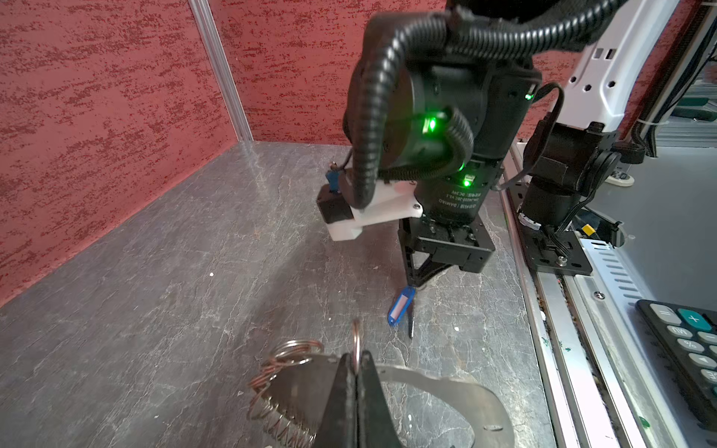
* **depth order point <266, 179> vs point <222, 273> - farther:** Point <266, 179>
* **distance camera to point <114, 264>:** 41.3 cm
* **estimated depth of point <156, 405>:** 25.3 cm
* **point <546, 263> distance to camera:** 32.9 cm
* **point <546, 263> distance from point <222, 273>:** 45.2 cm
